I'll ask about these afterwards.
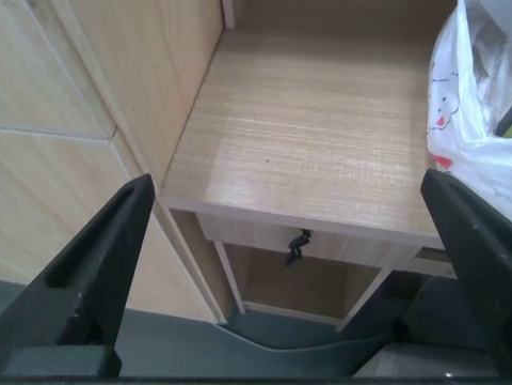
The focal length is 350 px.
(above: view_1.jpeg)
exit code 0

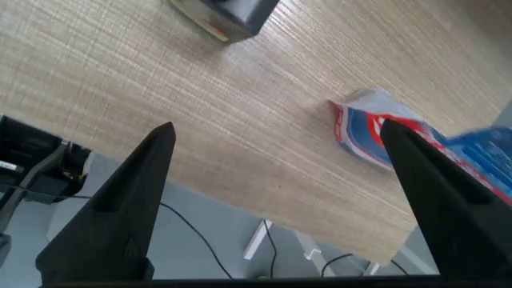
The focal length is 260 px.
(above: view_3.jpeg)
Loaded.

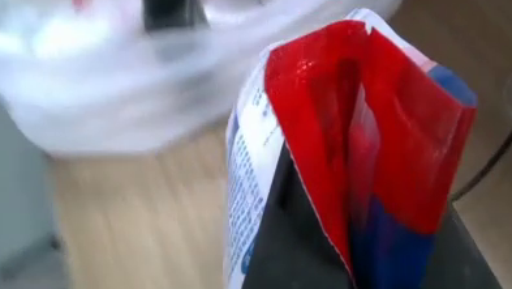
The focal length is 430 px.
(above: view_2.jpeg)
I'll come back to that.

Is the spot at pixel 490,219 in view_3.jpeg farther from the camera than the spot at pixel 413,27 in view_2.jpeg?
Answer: no
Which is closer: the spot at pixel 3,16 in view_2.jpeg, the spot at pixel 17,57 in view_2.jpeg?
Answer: spot at pixel 17,57 in view_2.jpeg
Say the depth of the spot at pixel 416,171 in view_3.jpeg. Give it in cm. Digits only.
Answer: 9.6
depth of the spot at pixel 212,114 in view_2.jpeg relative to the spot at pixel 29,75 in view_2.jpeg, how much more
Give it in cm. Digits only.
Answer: 6.3
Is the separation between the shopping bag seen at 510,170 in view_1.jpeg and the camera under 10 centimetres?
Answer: no
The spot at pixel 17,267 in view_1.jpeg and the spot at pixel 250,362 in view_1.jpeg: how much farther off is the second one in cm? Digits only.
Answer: 18.2
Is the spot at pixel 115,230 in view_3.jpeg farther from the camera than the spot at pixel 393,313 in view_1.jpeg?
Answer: no
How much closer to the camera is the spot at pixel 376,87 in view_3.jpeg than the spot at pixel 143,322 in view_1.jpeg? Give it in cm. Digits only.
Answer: 69.3
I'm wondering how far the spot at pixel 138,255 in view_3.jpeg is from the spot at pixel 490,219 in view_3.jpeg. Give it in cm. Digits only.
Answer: 10.4
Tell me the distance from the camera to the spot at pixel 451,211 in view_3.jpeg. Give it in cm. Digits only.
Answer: 7.9
